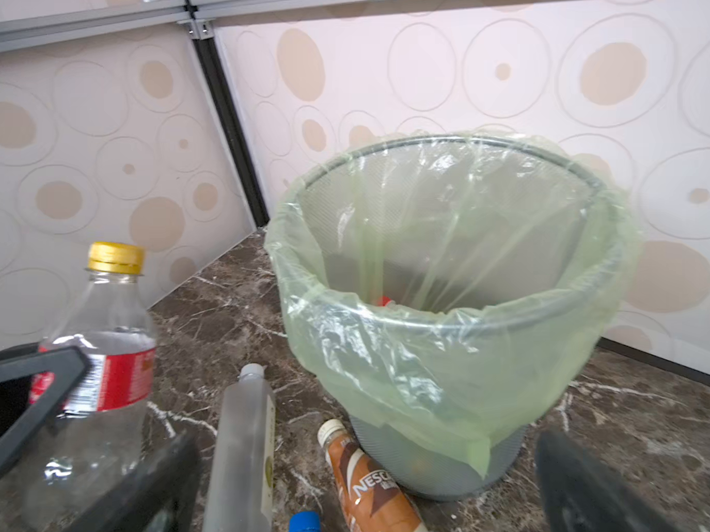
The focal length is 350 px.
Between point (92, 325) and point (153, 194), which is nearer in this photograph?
point (92, 325)

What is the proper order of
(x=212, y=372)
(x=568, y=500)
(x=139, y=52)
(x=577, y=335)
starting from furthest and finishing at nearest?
(x=139, y=52) > (x=212, y=372) > (x=577, y=335) > (x=568, y=500)

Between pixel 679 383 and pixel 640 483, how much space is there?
0.151 m

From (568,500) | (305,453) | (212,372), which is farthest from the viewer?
(212,372)

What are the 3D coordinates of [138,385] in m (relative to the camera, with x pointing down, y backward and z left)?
(0.071, -0.230, 0.138)

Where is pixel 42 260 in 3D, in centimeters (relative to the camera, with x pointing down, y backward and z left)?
(-0.9, -56.8, 49.4)

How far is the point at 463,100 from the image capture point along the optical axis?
45.3cm

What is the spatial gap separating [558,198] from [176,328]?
60.3cm

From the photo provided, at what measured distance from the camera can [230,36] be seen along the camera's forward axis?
24.74 inches

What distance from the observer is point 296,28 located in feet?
1.770

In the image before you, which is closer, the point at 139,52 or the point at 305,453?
the point at 305,453

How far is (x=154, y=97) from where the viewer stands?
62.7 centimetres

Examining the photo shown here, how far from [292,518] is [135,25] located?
683mm

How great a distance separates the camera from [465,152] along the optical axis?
1.192 ft

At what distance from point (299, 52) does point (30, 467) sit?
22.37 inches

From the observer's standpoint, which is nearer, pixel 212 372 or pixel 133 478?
pixel 133 478

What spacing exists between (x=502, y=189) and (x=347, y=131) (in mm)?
329

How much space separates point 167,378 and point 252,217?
430mm

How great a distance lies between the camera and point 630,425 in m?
0.400

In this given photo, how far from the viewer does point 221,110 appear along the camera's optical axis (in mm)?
714

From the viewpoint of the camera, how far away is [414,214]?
405mm

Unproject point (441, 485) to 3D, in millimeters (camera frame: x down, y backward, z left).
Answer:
(203, -349, -86)

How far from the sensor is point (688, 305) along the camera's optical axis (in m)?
0.427
